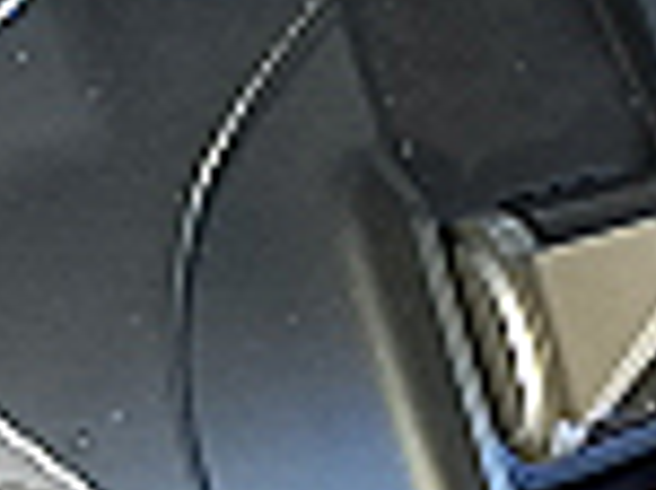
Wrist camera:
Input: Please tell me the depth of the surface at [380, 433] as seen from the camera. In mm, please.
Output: Around 395mm.
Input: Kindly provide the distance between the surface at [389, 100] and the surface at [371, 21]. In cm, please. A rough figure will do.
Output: Looks like 6cm.
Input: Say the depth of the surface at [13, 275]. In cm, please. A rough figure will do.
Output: I'd say 40cm.
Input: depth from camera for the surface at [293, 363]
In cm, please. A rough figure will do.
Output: 40cm from the camera.
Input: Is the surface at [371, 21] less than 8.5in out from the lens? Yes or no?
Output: no
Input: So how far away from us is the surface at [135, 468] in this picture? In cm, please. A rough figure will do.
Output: Close to 38cm.
